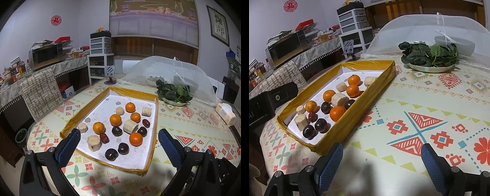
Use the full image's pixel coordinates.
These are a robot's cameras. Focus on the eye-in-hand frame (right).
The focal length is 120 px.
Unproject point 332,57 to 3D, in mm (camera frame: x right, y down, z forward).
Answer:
(-579, -634, 1756)

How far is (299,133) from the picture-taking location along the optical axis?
24.3 centimetres

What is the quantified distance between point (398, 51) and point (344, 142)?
455mm

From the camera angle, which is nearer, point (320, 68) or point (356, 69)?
point (356, 69)

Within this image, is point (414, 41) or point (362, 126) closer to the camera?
point (362, 126)

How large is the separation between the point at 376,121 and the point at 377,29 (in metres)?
1.67

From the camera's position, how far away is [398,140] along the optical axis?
0.571ft

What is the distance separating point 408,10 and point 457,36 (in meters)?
1.23

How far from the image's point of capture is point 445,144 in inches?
5.60

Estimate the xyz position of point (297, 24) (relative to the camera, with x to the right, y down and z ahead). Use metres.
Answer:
(-1.154, -1.187, 1.392)

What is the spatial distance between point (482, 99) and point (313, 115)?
0.40 m

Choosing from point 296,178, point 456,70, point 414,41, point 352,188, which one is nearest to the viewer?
point 296,178

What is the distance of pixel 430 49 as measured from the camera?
1.053 feet

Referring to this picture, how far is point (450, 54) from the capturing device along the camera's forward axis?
302 millimetres

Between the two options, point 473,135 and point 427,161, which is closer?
point 427,161

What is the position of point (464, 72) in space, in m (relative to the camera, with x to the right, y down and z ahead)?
(0.297, -0.093, 0.291)

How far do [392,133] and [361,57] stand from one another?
490mm

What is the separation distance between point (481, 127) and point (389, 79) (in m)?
0.25

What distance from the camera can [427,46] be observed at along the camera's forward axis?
33.8 cm

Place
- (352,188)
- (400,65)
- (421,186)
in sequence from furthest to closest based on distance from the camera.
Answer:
(400,65) > (352,188) > (421,186)

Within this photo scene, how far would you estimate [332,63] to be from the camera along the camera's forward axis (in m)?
1.85

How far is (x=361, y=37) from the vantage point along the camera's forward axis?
1.39 meters

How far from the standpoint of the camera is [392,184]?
0.393ft
